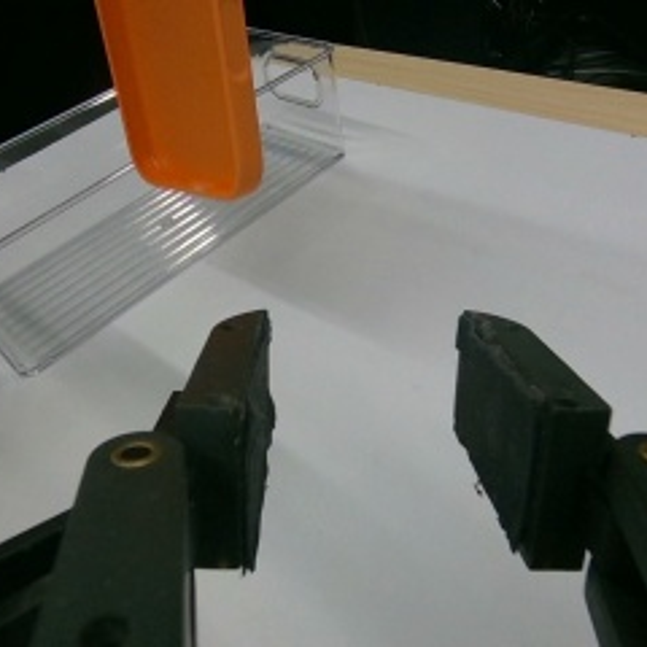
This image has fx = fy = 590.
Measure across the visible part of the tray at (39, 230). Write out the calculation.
Actual size ≈ 12.3 cm
Opposite edges: (89, 99), (180, 271)
Size in pixels = √((180 − 89)² + (271 − 99)²) = 195 px
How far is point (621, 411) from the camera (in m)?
0.230
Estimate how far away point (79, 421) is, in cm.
27.5
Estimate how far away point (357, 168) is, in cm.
39.0
